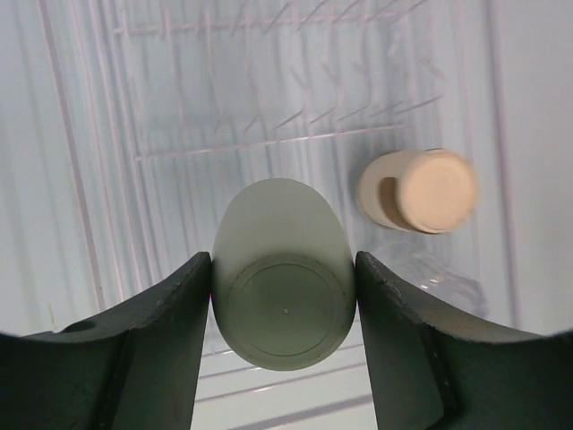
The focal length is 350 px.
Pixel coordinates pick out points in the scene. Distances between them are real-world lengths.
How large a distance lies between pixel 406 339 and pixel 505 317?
1.318 feet

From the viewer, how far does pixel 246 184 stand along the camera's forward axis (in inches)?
13.60

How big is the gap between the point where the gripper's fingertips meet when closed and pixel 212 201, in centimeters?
20.9

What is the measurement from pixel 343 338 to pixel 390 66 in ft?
1.03

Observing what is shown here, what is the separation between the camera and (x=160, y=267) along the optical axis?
1.111 ft

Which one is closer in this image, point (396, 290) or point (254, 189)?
point (396, 290)

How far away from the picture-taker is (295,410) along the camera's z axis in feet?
1.22

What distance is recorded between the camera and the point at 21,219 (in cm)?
31.5

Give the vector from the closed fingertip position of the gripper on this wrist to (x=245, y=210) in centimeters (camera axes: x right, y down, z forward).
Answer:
(-1.7, -2.1, 0.3)

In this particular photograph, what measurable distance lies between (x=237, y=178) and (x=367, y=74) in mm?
170

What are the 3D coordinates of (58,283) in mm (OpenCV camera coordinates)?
(-216, 61, 324)

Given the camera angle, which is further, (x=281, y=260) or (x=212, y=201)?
(x=212, y=201)

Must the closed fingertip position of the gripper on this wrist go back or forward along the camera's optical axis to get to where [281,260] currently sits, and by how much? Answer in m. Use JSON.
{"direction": "back", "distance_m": 0.023}

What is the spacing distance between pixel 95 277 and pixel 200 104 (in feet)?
0.63

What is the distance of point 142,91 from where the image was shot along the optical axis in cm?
32.4

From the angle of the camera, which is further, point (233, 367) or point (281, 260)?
point (233, 367)

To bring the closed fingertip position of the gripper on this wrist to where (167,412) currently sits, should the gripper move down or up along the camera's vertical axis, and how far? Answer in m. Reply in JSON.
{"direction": "down", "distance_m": 0.035}

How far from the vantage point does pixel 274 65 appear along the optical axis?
342 millimetres

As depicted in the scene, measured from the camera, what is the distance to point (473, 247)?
15.39 inches

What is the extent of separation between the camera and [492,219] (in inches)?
15.44

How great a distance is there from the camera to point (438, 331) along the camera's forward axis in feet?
0.21

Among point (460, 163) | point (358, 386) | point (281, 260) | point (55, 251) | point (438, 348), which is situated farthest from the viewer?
point (358, 386)

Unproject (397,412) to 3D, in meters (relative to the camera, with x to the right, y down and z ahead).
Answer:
(0.029, 0.052, 0.093)

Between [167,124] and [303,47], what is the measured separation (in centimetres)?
15.3

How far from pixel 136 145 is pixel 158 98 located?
48 millimetres

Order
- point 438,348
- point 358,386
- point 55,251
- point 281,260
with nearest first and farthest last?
1. point 438,348
2. point 281,260
3. point 55,251
4. point 358,386

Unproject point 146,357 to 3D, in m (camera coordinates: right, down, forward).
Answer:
(-0.033, 0.032, 0.080)
